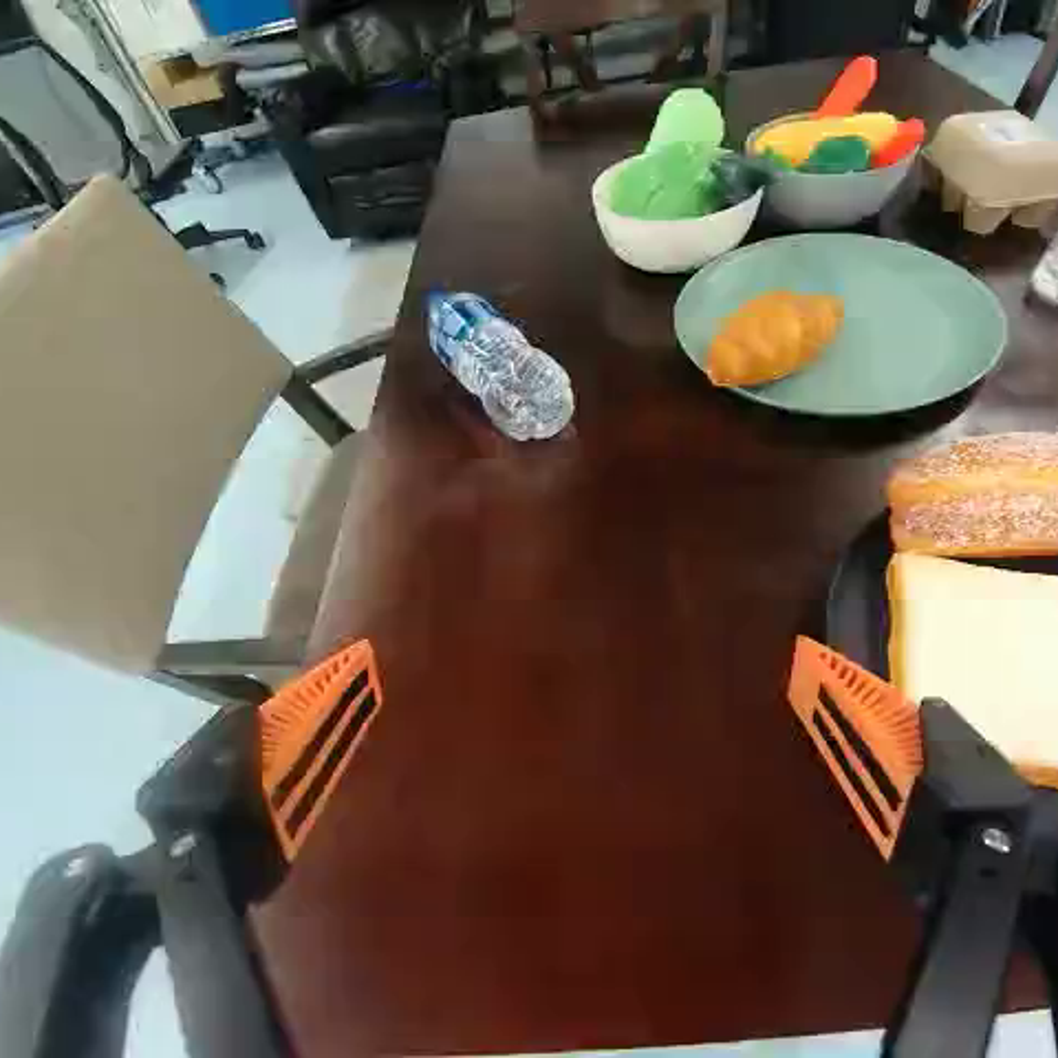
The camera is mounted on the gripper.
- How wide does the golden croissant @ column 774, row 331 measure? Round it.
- 0.06 meters.
